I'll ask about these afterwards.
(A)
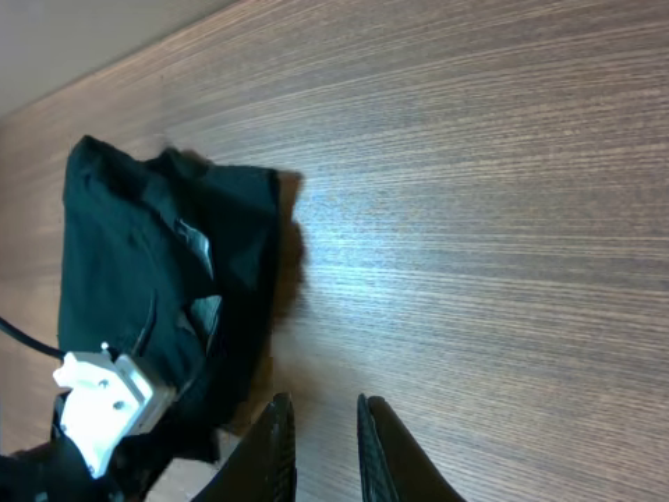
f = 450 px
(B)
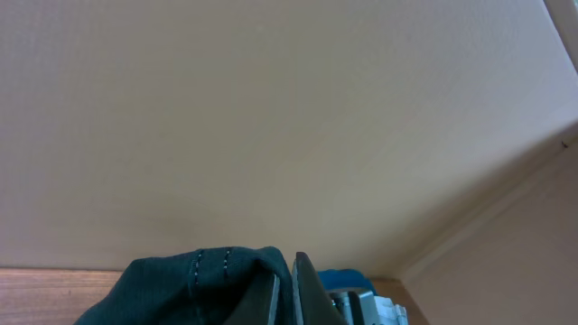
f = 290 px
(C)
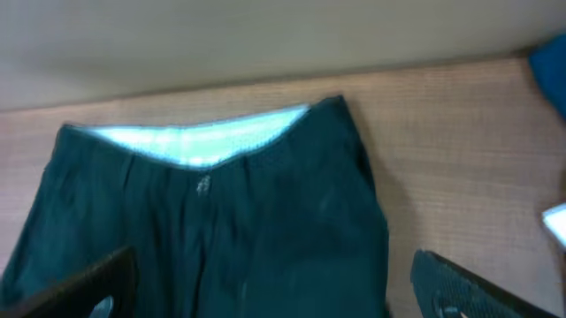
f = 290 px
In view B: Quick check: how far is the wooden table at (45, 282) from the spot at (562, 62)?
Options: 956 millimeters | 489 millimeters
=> 956 millimeters
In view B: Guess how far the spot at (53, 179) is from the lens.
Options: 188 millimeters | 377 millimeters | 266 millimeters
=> 377 millimeters
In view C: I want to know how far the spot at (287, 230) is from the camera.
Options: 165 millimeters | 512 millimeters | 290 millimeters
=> 290 millimeters
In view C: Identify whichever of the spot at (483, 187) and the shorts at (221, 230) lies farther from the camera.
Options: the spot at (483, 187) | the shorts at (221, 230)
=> the shorts at (221, 230)
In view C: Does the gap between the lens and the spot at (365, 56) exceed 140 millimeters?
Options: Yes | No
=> Yes
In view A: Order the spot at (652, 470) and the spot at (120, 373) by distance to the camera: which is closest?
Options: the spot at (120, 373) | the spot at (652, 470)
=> the spot at (652, 470)
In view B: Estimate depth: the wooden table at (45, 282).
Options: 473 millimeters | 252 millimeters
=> 473 millimeters
